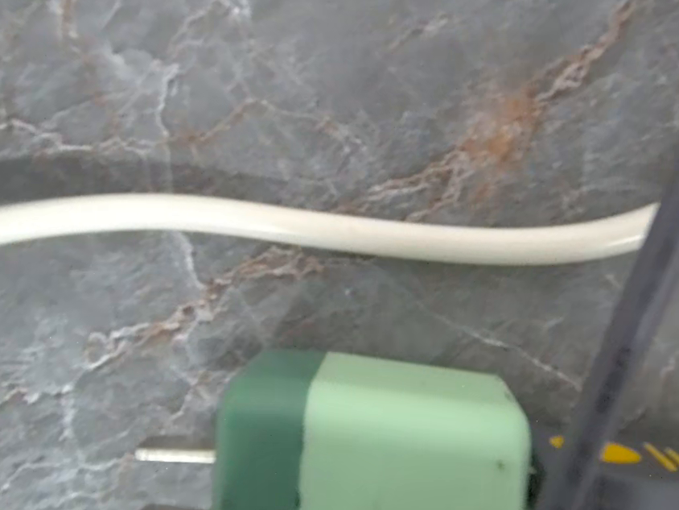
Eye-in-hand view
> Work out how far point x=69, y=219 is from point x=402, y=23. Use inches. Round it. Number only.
3
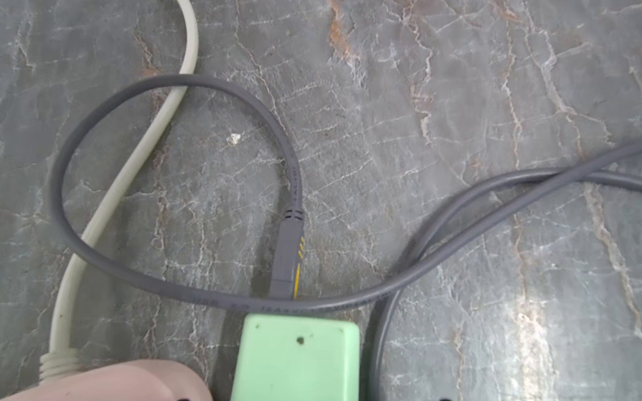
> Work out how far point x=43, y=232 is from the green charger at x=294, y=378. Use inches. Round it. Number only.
5
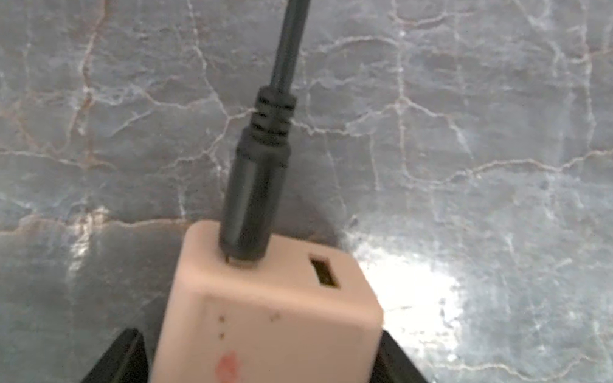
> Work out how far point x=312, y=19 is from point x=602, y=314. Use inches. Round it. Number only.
4
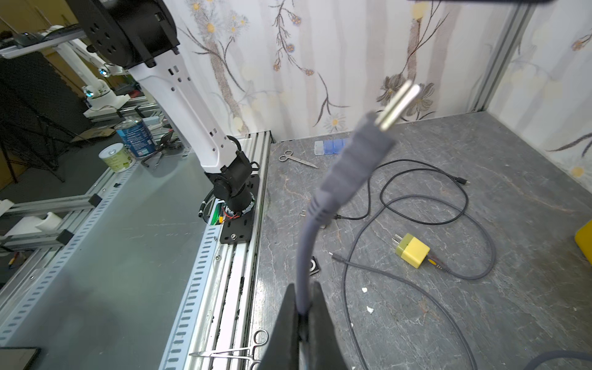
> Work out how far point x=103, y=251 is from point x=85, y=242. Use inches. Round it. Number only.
3
